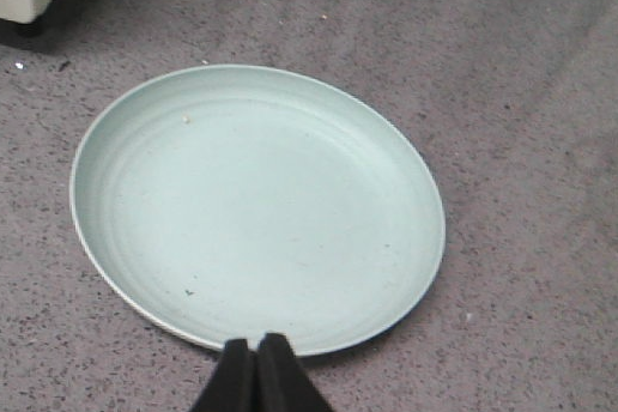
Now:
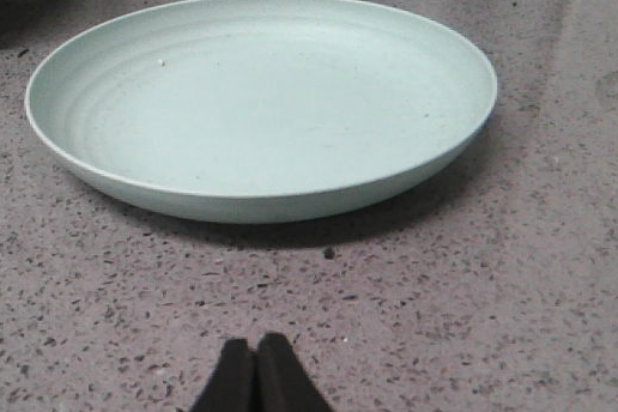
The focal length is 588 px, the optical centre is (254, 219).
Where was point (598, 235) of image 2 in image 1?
[468, 403]
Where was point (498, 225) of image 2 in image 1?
[403, 378]
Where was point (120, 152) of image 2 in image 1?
[138, 233]
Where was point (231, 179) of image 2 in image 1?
[220, 284]
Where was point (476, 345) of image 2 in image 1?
out of view
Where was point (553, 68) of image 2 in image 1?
[506, 206]
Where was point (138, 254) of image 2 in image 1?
[138, 348]
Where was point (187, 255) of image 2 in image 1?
[174, 358]
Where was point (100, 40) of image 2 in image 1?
[137, 99]
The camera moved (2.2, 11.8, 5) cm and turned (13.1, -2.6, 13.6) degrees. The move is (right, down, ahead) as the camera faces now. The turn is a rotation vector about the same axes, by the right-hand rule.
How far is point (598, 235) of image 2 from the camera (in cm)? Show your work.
Match in image 1: (468, 403)
Lens distortion: small
Corrected for the turn = (468, 403) rotated by (-13.1, 2.6, -13.6) degrees = (580, 501)
Shift in y = 501 − 235 = 266 px
Pixels from centre = 501 − 219 = 282 px
Depth = (focal length × move down − pixels from centre × move ahead) / shift = (588 × 11.8 − 282 × 5) / 266 = (6938.4 − 1410) / 266 = 5528.4 / 266 = 20.8 cm
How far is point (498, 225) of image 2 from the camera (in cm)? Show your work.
Match in image 1: (403, 378)
Lens distortion: small
Corrected for the turn = (403, 378) rotated by (-13.1, 2.6, -13.6) degrees = (500, 488)
Shift in y = 488 − 225 = 263 px
Pixels from centre = 488 − 219 = 269 px
Depth = (focal length × move down − pixels from centre × move ahead) / shift = (588 × 11.8 − 269 × 5) / 263 = (6938.4 − 1345) / 263 = 5593.4 / 263 = 21.3 cm
